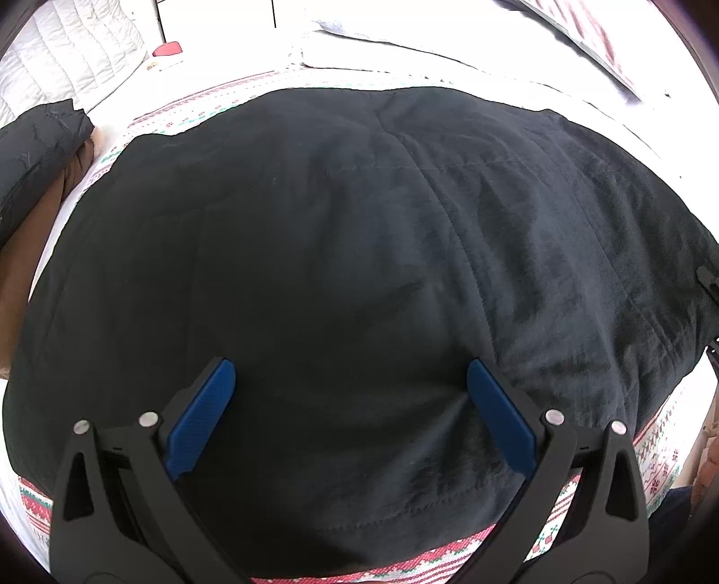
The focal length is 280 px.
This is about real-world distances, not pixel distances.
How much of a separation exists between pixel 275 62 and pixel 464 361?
612 millimetres

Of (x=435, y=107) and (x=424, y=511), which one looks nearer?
(x=424, y=511)

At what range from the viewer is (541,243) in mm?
150

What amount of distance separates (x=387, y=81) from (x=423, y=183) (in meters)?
0.310

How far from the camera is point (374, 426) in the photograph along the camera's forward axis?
10.8 cm

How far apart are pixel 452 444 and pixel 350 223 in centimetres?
13.3

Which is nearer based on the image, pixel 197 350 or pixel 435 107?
pixel 197 350

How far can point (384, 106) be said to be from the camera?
235mm

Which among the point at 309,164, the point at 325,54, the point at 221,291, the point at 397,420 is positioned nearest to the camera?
the point at 397,420

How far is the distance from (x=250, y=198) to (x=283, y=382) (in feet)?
0.419

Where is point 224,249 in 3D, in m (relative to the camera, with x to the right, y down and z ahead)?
(-0.078, -0.022, 0.158)

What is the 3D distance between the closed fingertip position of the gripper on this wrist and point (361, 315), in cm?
2.1

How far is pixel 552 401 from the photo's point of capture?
0.107 metres

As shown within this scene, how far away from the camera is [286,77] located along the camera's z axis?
0.362 m

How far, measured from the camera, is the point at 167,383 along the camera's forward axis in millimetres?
117

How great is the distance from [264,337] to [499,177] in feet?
0.651

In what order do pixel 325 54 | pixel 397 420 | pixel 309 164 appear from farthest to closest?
pixel 325 54 → pixel 309 164 → pixel 397 420

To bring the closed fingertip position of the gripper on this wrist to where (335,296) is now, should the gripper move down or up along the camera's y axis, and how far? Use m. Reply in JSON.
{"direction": "up", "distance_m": 0.029}

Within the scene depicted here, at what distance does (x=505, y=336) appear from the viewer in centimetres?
12.5

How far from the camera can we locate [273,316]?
0.136m

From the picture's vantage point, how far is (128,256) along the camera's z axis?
0.158 m

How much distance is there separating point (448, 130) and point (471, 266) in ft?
0.493

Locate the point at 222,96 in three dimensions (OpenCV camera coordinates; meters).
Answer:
(-0.211, -0.311, 0.341)

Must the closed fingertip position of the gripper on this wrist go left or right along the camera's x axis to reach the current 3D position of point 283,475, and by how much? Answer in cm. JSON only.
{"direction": "left", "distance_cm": 2.9}

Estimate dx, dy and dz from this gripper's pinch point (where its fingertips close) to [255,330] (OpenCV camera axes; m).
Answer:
(-0.047, -0.012, 0.001)

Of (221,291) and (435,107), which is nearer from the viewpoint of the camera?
(221,291)

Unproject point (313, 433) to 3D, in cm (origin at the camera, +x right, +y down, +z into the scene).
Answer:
(-1.6, 6.5, 10.7)
